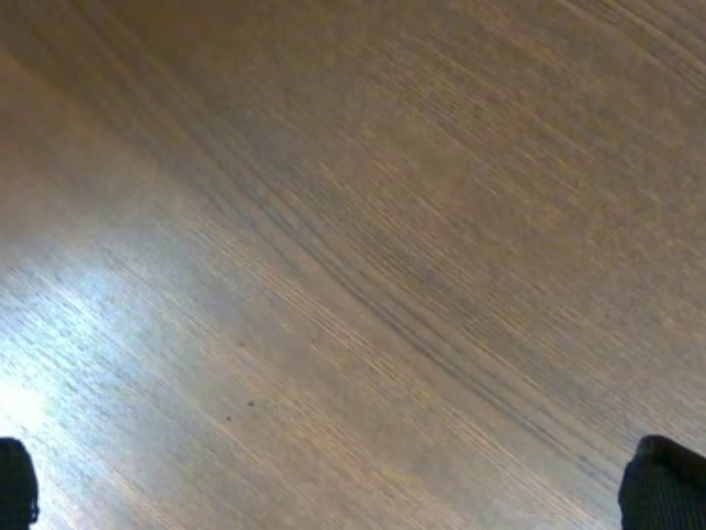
<question>How far does point x=423, y=232 lie from the point of view of this shot? Round it.</question>
<answer>Estimated at 12 in.</answer>
<question>Now determine: point x=494, y=166 or point x=91, y=455, which is farther from the camera?</question>
<answer>Point x=91, y=455 is farther.</answer>
<question>How far is point x=222, y=452 from me, looking through this camera? Round it.</question>
<answer>13 in.</answer>
<question>how far away is point x=596, y=215 from the camera in this shot
Round it.</question>
<answer>The camera is 11 in from point x=596, y=215.</answer>
<question>Compute the depth of point x=400, y=83 in camera coordinates. Round it.</question>
<answer>I'd estimate 11 in.</answer>
